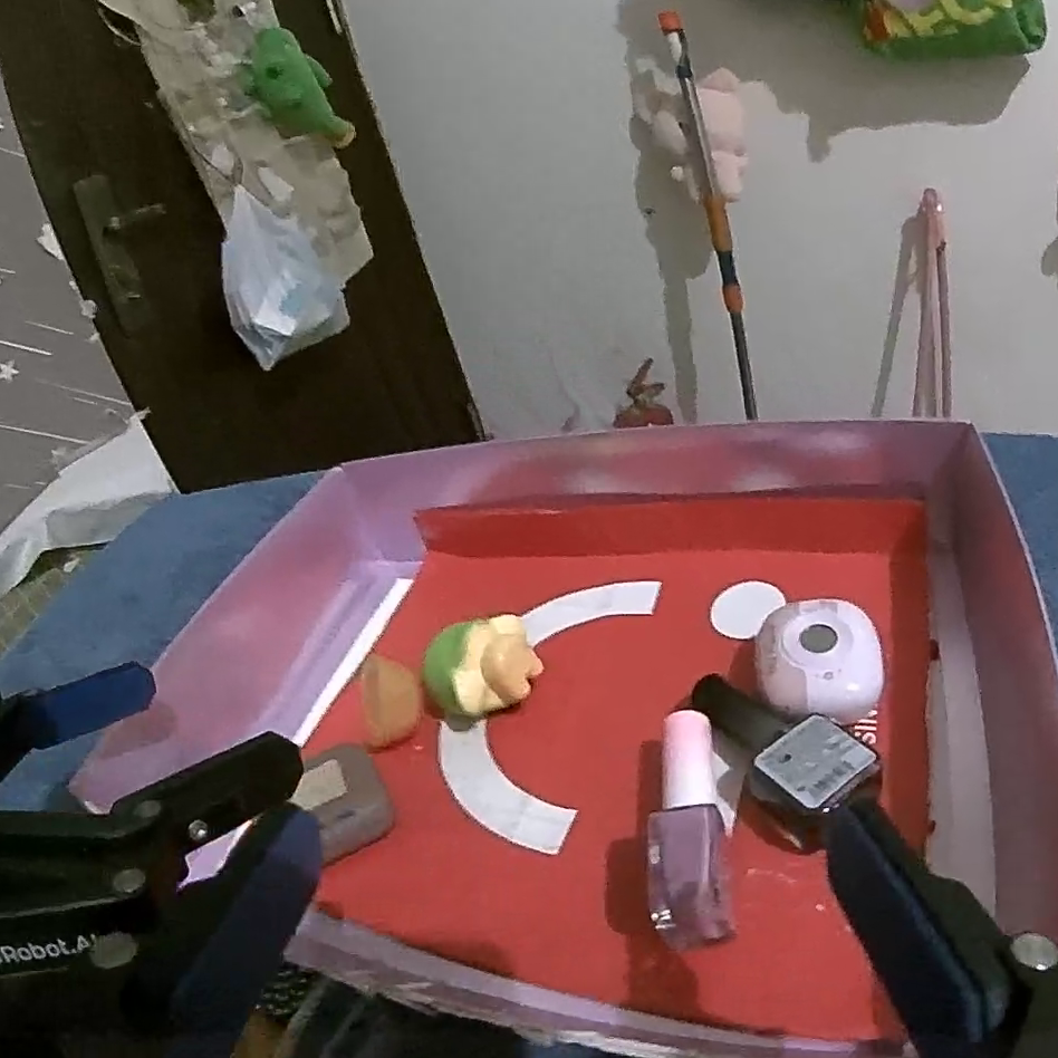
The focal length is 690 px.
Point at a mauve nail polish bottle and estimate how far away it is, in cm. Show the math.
Location: (683, 840)
Opposite edges: (646, 833), (723, 826)
Span in pixels = sqrt((723 - 646)^2 + (833 - 826)^2) = 77 px
Physical span: about 2.1 cm
Depth = focal length * physical span / span in pixels = 690 * 2.1 / 77 = 18.8 cm
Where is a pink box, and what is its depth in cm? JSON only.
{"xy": [268, 654], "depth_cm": 31.0}
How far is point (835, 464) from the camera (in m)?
0.268
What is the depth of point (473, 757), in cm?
26.6
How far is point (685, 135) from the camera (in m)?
0.945
